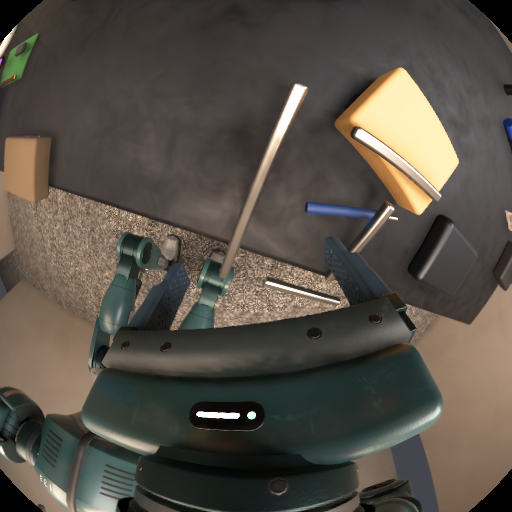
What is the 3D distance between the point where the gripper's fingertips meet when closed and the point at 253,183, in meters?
0.103

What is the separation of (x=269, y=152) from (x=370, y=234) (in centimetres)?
16.8

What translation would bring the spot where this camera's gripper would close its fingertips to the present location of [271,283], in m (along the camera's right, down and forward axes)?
(0.028, 0.041, 0.177)

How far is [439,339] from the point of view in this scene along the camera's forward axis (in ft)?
4.238

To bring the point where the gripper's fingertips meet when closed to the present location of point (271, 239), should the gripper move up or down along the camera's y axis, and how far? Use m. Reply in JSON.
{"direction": "up", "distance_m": 0.029}

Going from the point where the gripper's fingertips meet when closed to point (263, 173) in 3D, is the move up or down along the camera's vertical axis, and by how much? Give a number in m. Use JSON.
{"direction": "up", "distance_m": 0.092}

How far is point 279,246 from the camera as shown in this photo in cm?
30.2

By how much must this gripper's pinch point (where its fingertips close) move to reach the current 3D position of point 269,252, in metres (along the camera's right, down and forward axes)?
(0.023, -0.010, 0.154)

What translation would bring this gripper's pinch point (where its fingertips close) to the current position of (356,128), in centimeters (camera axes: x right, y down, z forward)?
(10.3, -13.2, 0.2)

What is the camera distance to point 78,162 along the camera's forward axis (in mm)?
222

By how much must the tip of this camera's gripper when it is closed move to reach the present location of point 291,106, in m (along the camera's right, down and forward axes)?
(0.035, -0.143, -0.004)

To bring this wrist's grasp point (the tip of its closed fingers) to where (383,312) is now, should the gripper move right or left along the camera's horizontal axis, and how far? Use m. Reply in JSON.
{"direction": "right", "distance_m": 0.044}

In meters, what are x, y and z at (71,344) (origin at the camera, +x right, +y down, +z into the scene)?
(-1.664, 0.798, 1.133)

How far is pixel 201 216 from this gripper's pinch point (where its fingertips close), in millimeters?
159

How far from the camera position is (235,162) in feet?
0.796

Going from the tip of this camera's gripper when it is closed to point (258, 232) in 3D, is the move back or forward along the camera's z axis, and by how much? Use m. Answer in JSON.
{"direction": "forward", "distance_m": 0.138}

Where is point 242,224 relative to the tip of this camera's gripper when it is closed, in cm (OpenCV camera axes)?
(-1.5, -4.4, 9.9)

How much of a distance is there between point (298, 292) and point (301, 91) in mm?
296

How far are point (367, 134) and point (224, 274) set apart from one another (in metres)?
0.281

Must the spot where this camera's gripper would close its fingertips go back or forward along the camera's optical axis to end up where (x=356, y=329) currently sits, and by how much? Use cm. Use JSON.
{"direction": "back", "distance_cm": 10.0}
